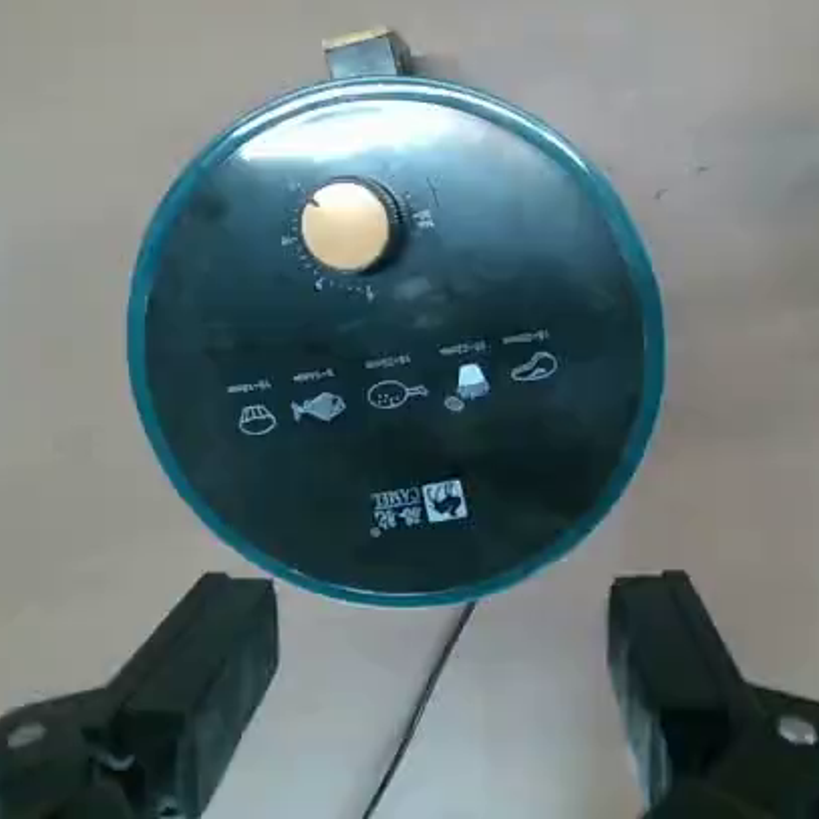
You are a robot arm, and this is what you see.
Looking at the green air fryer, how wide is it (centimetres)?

20.9 centimeters

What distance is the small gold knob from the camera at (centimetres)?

27.1 centimeters

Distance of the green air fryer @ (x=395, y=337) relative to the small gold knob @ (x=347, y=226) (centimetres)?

4.8 centimeters

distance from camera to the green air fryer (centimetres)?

29.7 centimeters

